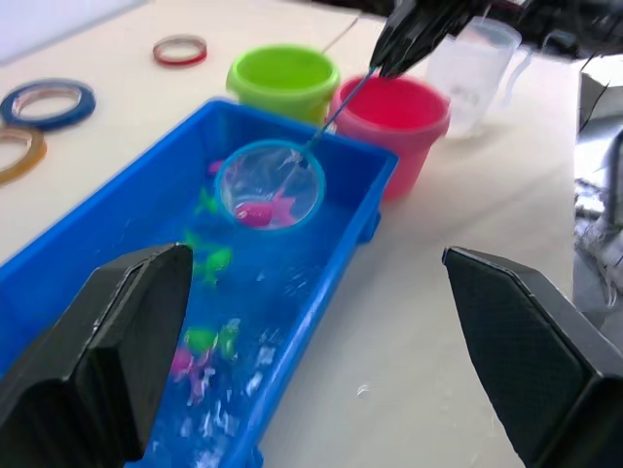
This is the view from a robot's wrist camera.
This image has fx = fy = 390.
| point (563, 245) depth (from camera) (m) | 0.38 |
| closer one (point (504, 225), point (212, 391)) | point (212, 391) |
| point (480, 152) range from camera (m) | 0.48 |
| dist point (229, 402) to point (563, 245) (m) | 0.35 |
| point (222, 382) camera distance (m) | 0.25 |
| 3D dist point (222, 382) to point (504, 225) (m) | 0.31 |
